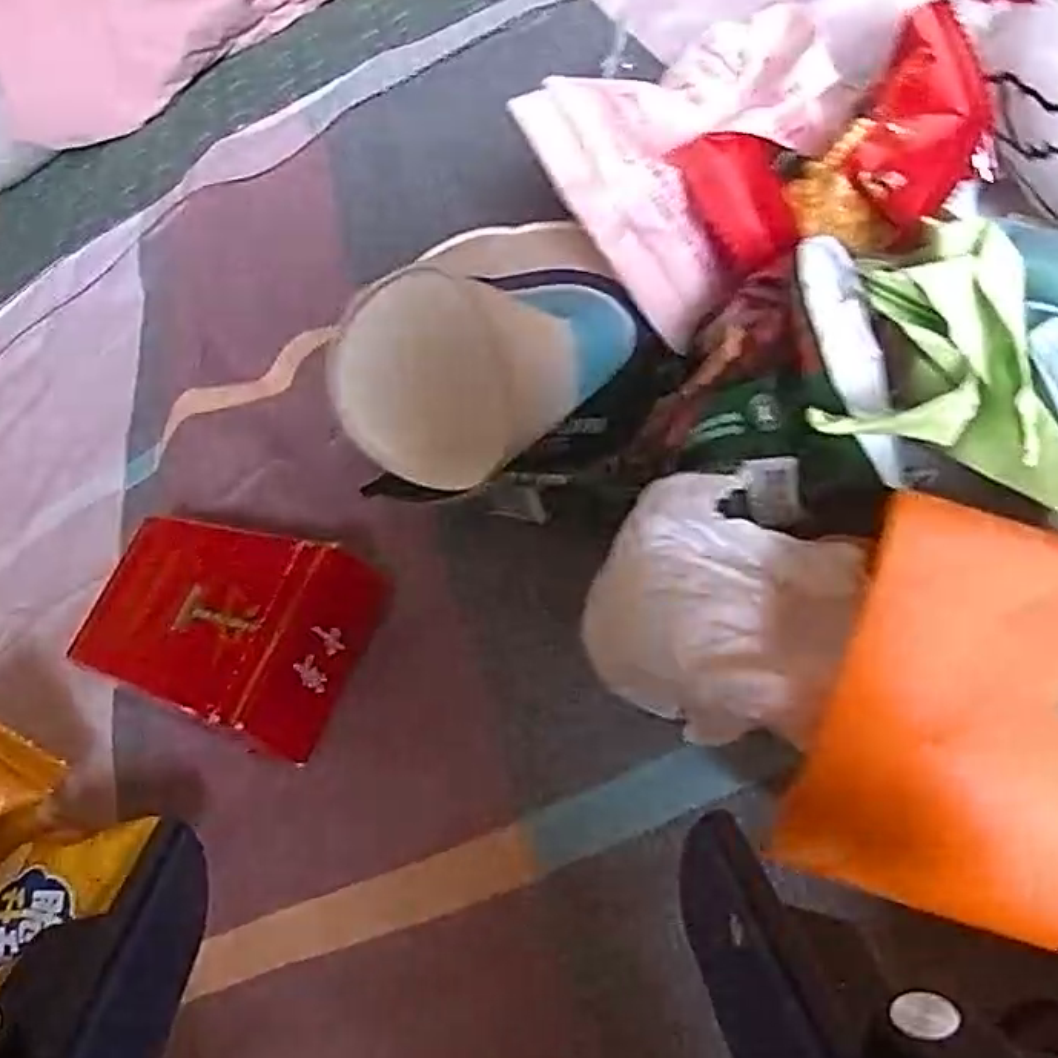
**Suppose the paper cup is pushed on its left side, camera view. Does it slide toward the white wad?**
yes

**From the viewpoint of someone standing in front of the camera but facing toward the lens, on which side, right or left, does the white wad sit relative to the paper cup?**
left

